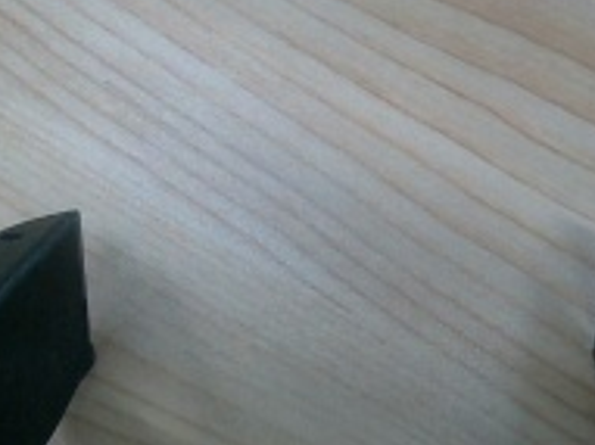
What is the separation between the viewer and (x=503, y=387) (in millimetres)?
103

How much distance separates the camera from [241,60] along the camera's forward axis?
5.16 inches

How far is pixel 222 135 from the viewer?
12.3 centimetres

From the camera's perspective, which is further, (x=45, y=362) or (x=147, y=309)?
(x=147, y=309)

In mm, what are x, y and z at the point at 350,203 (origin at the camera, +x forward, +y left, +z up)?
(117, -9, 3)

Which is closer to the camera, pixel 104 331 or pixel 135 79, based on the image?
pixel 104 331

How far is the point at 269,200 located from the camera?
117 millimetres

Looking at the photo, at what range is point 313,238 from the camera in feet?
0.374

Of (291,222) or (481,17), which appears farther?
(481,17)

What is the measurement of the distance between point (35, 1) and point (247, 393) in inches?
3.63

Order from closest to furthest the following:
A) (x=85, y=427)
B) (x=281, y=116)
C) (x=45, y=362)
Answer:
(x=45, y=362) < (x=85, y=427) < (x=281, y=116)

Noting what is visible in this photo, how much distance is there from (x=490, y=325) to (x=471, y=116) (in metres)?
0.040

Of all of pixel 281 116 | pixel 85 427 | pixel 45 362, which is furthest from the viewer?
pixel 281 116

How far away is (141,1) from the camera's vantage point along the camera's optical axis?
0.451ft

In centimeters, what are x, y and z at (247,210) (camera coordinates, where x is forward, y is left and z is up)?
(11.6, 0.9, 0.2)

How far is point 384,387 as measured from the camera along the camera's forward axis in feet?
0.338

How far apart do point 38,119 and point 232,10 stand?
0.144 ft

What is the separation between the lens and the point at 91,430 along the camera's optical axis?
99mm

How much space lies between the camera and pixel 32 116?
4.89 inches

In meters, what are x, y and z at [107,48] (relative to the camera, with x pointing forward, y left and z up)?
(0.132, 0.037, 0.034)
